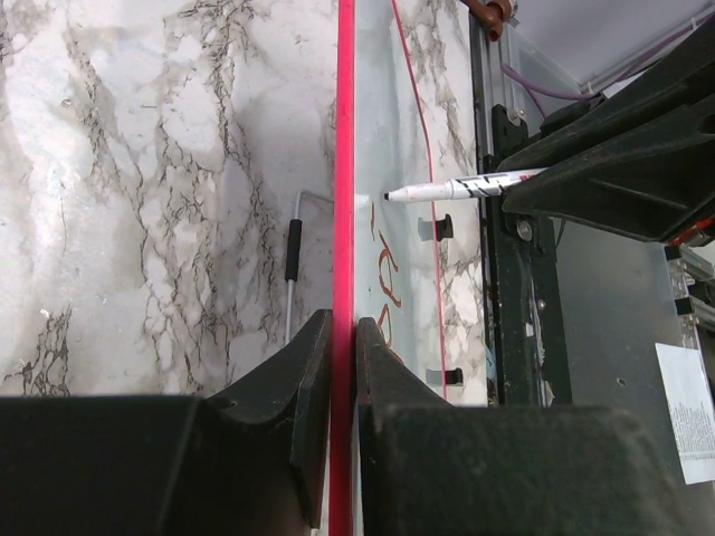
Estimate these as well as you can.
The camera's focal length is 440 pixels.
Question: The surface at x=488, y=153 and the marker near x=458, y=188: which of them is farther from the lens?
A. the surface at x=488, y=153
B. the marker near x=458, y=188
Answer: A.

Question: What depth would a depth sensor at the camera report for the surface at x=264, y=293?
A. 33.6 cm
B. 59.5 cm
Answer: A.

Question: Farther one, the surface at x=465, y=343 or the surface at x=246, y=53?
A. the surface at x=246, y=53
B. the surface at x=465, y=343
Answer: B.

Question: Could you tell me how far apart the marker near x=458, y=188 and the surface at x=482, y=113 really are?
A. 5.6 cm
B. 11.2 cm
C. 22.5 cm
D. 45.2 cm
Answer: D.

